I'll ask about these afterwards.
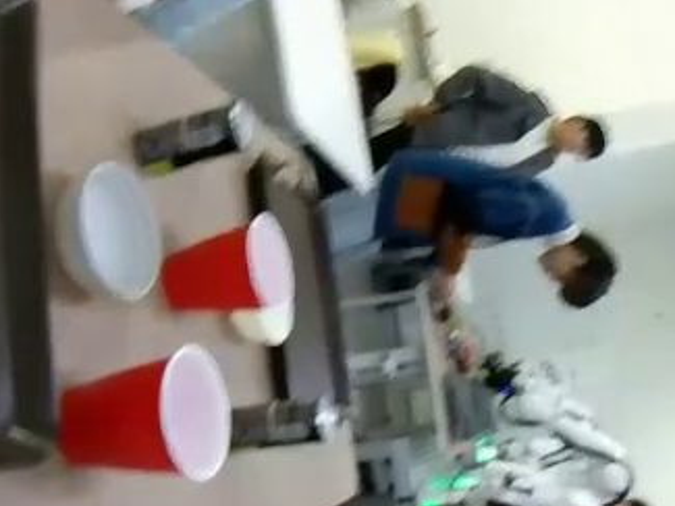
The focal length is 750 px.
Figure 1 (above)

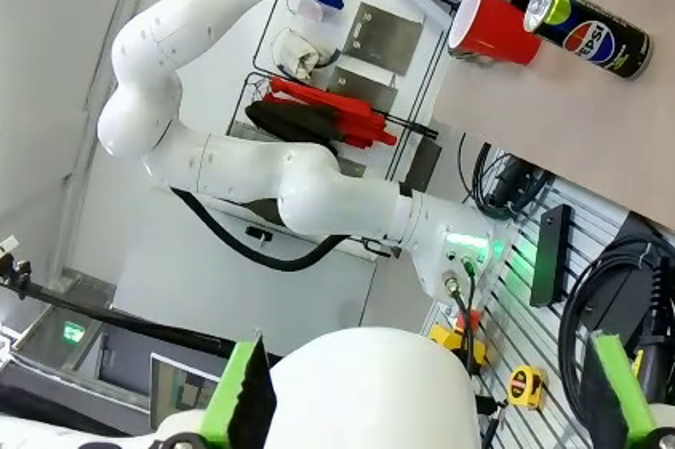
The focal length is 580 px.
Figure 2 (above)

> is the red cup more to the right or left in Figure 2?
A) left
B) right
B
